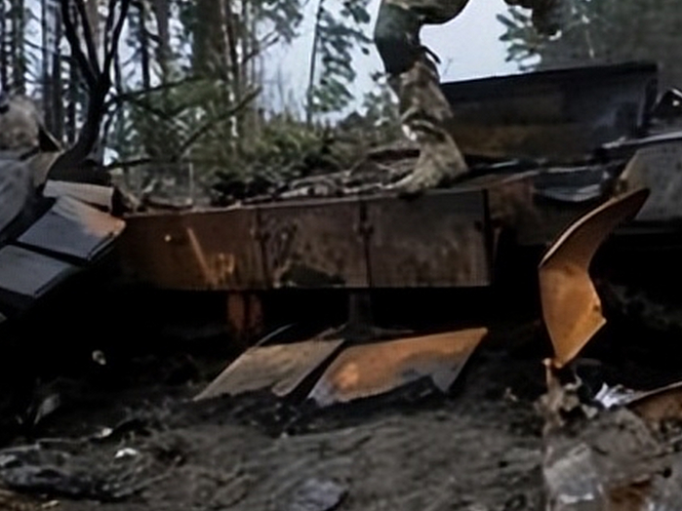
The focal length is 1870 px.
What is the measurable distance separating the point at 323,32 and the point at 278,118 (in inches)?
457

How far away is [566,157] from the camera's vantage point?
828 centimetres

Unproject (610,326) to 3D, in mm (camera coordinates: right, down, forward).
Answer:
(965, 253, 6717)

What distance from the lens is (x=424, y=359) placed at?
7.09 m

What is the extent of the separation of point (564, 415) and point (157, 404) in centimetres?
276

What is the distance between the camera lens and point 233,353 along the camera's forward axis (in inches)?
331

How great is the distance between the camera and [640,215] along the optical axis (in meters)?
6.37

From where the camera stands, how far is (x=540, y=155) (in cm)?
846

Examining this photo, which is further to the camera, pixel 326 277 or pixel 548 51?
pixel 548 51

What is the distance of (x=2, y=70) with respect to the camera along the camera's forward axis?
29.1 meters

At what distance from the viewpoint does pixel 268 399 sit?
287 inches

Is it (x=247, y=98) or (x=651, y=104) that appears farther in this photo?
(x=247, y=98)

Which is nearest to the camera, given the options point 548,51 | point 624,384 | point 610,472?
point 610,472

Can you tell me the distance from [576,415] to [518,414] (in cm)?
110

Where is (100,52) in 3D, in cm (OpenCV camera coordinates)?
(-293, -249, 2289)

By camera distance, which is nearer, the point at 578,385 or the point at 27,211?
the point at 578,385

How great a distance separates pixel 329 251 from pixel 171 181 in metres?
6.12

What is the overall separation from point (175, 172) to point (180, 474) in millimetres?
8321

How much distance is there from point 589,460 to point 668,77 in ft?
109

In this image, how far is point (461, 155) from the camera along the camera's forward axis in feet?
25.7

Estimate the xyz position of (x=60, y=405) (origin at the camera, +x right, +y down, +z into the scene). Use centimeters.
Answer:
(-118, 63, 792)

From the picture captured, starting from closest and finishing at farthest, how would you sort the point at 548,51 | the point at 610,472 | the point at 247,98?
the point at 610,472 → the point at 247,98 → the point at 548,51

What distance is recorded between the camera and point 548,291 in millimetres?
6227
